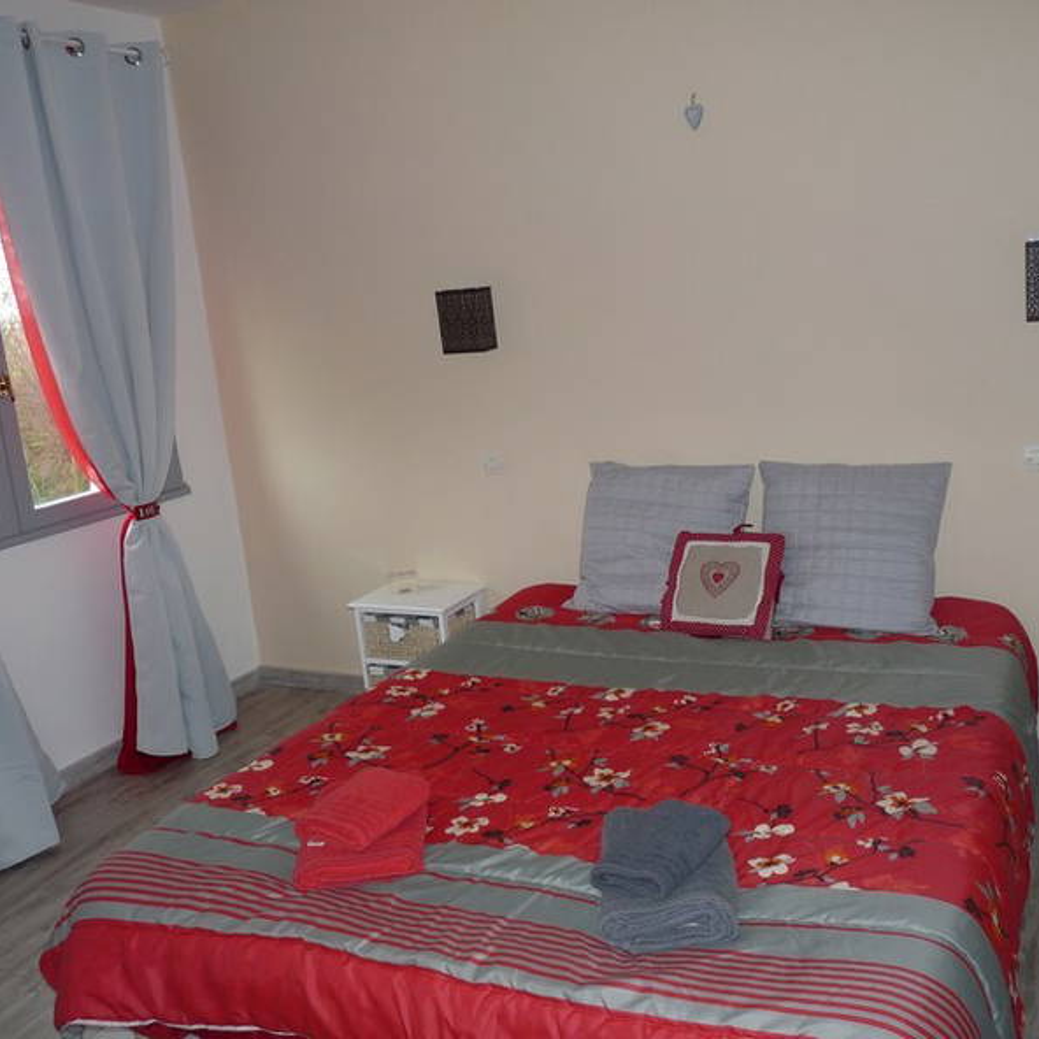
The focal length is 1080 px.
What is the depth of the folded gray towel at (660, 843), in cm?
172.9
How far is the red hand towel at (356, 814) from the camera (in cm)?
199.6
